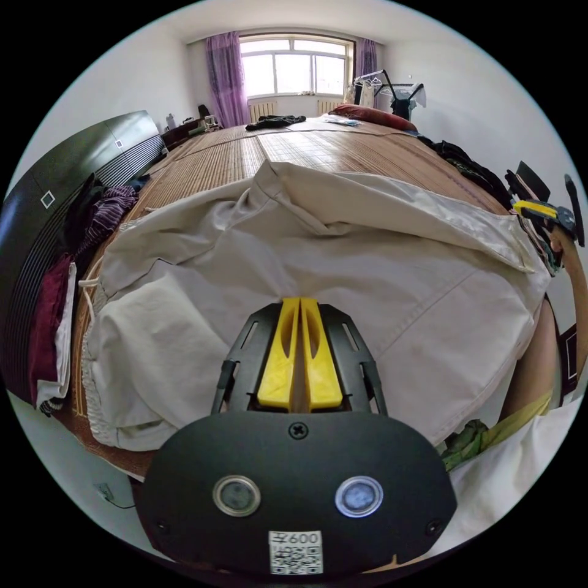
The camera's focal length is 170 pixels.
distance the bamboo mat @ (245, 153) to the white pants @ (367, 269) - 24 inches
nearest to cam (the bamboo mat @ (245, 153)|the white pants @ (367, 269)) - the white pants
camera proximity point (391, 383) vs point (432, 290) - point (391, 383)
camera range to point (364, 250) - 9 inches
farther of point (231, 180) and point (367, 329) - point (231, 180)
